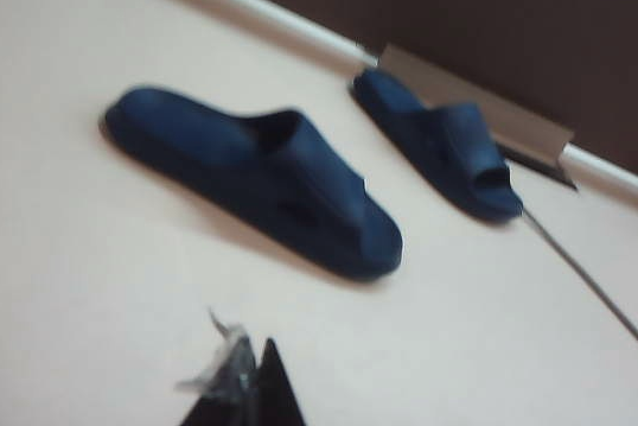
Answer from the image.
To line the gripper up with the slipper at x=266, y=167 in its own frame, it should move 2.6 cm to the left and 14.4 cm down.
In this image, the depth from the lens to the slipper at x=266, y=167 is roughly 42.5 cm.
